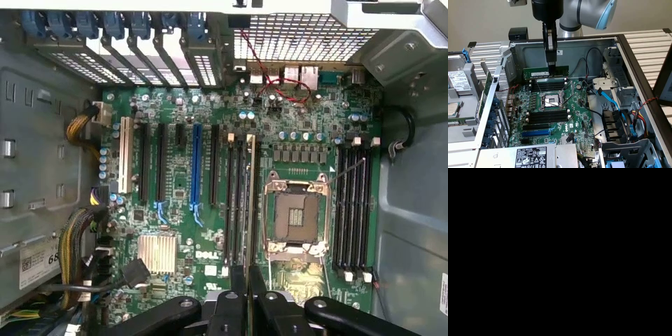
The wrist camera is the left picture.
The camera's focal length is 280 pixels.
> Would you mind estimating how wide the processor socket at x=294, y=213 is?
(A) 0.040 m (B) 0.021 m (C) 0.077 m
(C)
